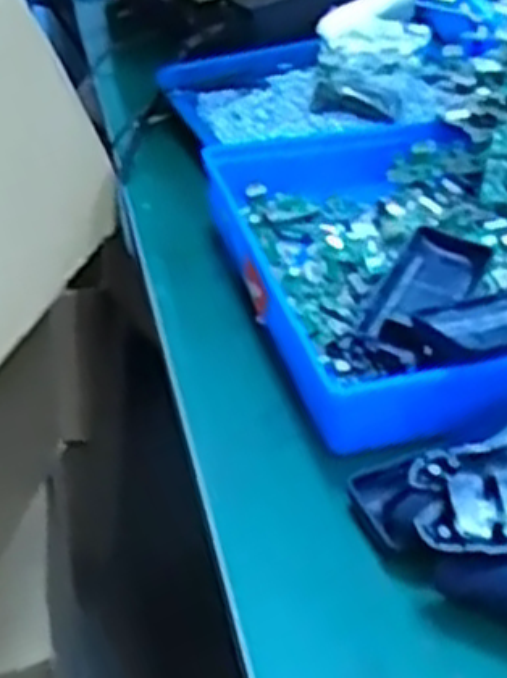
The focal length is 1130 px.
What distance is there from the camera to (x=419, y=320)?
21.24 inches

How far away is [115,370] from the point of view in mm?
1330

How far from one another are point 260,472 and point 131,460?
32.44 inches

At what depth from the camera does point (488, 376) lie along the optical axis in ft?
1.74

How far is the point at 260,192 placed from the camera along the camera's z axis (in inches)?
27.45

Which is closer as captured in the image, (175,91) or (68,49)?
(175,91)

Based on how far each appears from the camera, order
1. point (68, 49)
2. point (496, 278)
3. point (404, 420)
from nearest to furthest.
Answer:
point (404, 420)
point (496, 278)
point (68, 49)

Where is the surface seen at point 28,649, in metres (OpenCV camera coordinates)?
(-0.158, 0.216, 0.819)

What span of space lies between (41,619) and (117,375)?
52.1cm

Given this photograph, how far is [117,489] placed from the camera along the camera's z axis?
1.34 meters

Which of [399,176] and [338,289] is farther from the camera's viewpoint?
[399,176]

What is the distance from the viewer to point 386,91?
808mm

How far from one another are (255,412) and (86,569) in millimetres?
820

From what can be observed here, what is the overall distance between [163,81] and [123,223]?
14.5 cm

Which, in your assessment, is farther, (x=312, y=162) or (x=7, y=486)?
(x=7, y=486)

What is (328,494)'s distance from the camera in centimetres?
52.2

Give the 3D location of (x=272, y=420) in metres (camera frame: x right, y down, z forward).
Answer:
(0.009, 0.039, 0.560)

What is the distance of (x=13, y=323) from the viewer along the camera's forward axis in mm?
678

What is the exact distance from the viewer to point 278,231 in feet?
2.18

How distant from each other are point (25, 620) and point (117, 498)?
20.19 inches

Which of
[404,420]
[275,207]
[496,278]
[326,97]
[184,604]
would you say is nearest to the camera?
[404,420]

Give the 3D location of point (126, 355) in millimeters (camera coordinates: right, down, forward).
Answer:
(-148, 19, 1323)

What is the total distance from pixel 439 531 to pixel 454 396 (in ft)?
0.31
